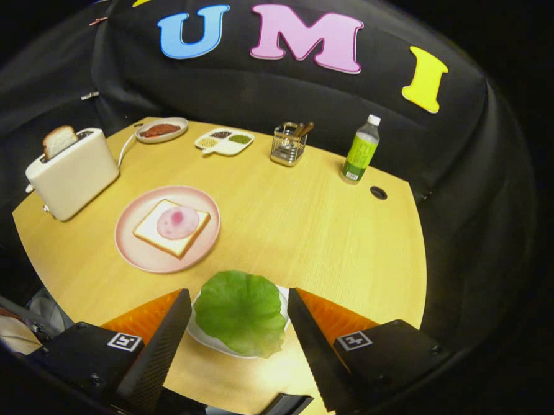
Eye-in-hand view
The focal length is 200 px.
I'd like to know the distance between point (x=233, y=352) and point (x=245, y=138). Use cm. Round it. 62 centimeters
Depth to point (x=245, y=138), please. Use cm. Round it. 60 centimeters
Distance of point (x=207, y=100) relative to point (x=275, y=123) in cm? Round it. 29 centimeters
